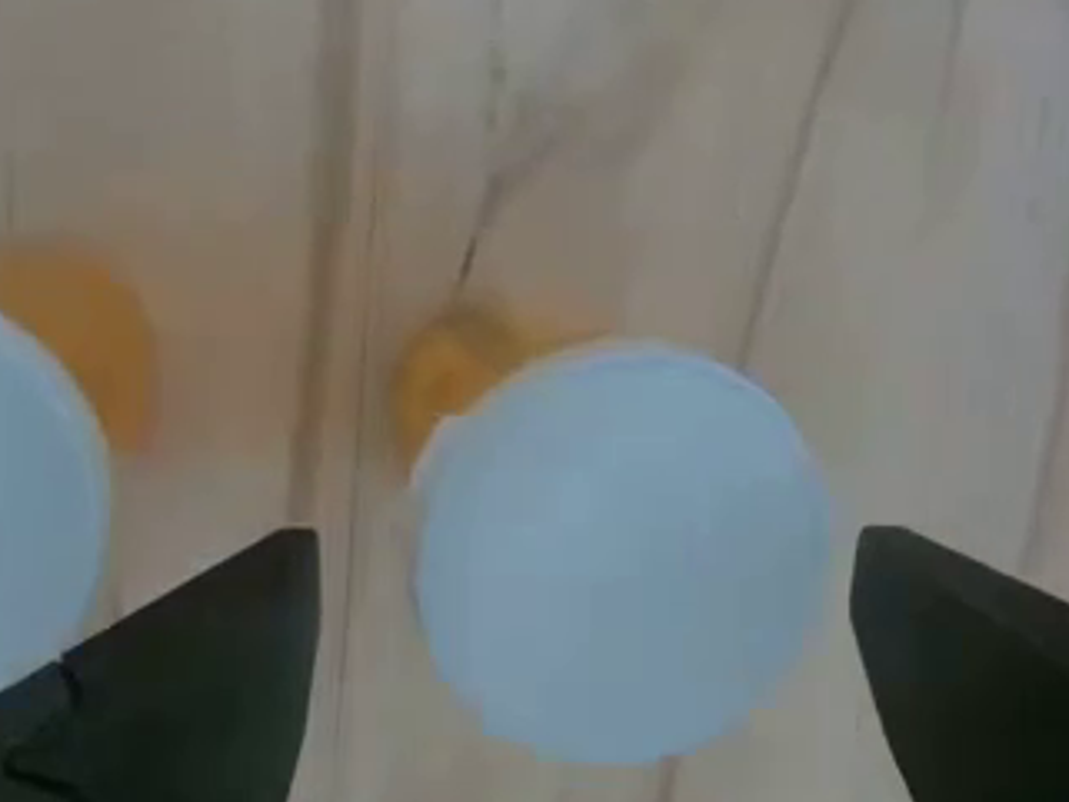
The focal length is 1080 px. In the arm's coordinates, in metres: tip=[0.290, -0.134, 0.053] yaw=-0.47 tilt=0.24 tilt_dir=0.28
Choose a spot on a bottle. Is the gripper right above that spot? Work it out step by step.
Bottle: at (621, 594)
Spot straight below the gripper: (592, 564)
Gap right in the picture ≈ 0.003 m
Gap up in the picture ≈ -0.003 m
Picture right, in the arm's axes = (cos(yaw), sin(yaw)) = (cos(-0.47), sin(-0.47)) = (0.892, -0.453)
Picture up, in the arm's axes = (-sin(yaw), cos(yaw)) = (0.453, 0.892)
Move = gap right × picture right + gap up × picture up = 0.003 × (0.892, -0.453) + (-0.003) × (0.453, 0.892) = (0.001, -0.004) m
New position = tip + move = (0.290, -0.134) + (0.001, -0.004) = (0.291, -0.138) m
Length of the move = √(0.001² + (-0.004)²) = 0.004 m
Lined up (within 0.02 m)? 0.004 < 0.02, so yes
